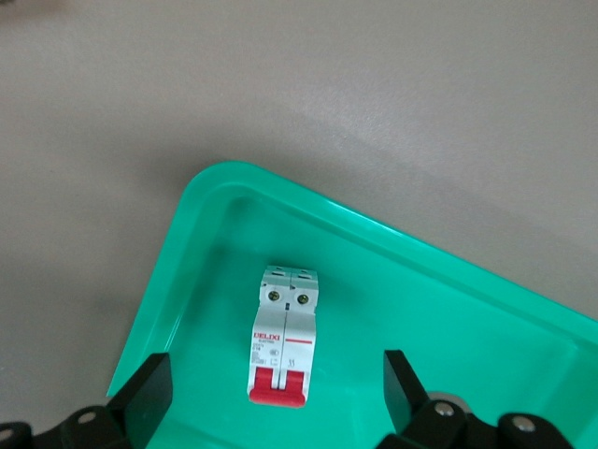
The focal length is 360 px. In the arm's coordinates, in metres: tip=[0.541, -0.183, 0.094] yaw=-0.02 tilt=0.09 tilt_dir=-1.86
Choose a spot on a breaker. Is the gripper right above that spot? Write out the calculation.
Breaker: pixel (283, 337)
Where the gripper would land: (283, 315)
Offset right in the picture ≈ 0.000 m
Offset up in the picture ≈ -0.009 m
Picture right, in the arm's axes = (cos(yaw), sin(yaw)) = (cos(-0.02), sin(-0.02)) = (1.000, -0.020)
Picture up, in the arm's axes = (-sin(yaw), cos(yaw)) = (0.020, 1.000)
Move = offset right × picture right + offset up × picture up = 0.000 × (1.000, -0.020) + (-0.009) × (0.020, 1.000) = (0.000, -0.009) m
New position = tip + move = (0.541, -0.183) + (0.000, -0.009) = (0.541, -0.192) m
Distance to move = √(0.000² + (-0.009)²) = 0.009 m
Lined up (within 0.02 m)? 0.009 < 0.02, so yes
